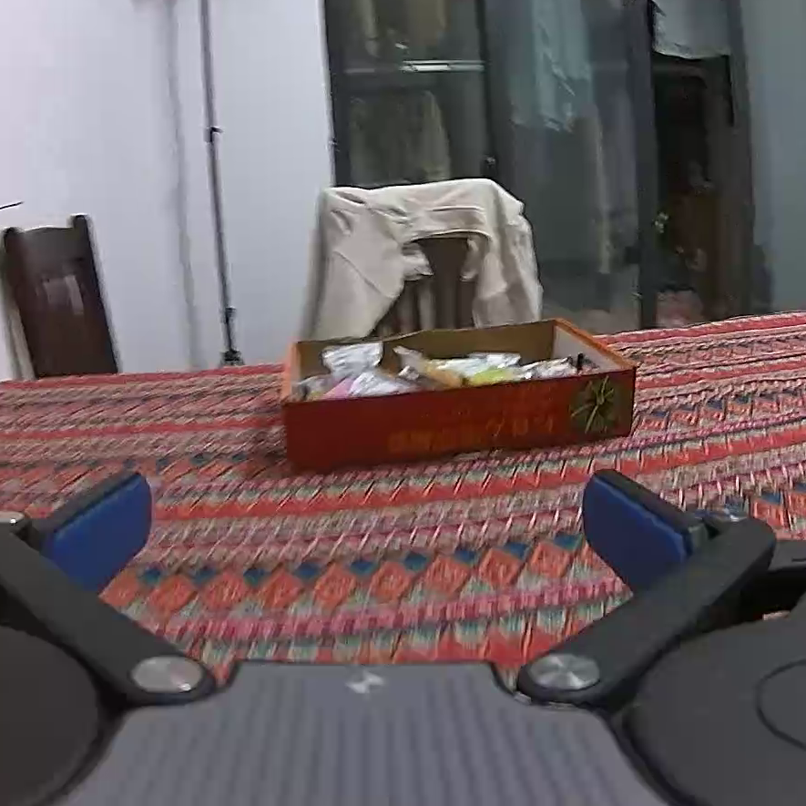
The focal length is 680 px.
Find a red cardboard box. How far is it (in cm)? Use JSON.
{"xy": [407, 427], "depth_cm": 58.7}
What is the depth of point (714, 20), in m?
2.82
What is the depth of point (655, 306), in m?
2.43
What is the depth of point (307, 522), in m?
0.50
